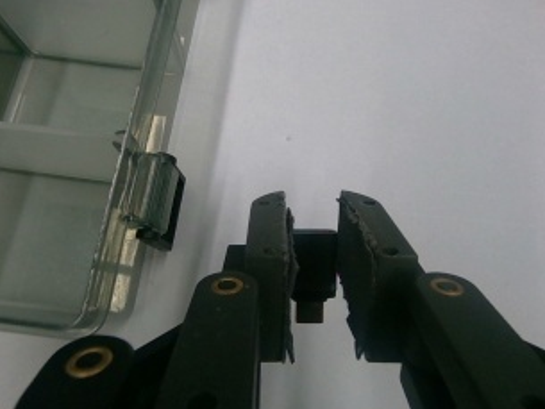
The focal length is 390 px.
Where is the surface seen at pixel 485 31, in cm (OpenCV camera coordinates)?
(9.5, -7.7, 16.9)

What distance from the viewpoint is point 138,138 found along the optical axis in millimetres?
110

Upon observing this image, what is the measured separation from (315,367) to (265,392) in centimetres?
1.9

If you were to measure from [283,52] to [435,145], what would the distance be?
74mm

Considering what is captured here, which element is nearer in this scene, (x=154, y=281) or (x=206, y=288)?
(x=206, y=288)

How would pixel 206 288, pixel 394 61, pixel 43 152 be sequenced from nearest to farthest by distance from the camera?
1. pixel 206 288
2. pixel 43 152
3. pixel 394 61

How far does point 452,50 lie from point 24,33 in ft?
0.56

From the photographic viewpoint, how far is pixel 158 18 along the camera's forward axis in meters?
0.12

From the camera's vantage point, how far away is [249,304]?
0.211 feet

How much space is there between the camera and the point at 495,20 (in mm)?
171

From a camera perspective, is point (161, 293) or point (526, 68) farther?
point (526, 68)

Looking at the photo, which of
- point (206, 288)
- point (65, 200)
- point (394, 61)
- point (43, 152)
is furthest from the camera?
point (394, 61)

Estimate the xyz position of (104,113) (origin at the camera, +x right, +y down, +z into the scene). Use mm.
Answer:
(-65, -36, 151)

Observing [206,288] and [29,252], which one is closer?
[206,288]

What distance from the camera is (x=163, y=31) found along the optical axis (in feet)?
0.39

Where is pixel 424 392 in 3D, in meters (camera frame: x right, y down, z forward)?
(0.024, 0.030, 0.062)

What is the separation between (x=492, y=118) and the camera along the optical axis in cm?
15.8

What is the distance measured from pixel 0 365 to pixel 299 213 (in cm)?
11.4

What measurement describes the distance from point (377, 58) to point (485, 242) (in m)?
0.09

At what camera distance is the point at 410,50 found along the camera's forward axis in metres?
0.17

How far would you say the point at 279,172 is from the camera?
150 millimetres

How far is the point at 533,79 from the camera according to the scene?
16.4 cm

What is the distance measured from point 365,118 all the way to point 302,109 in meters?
0.03
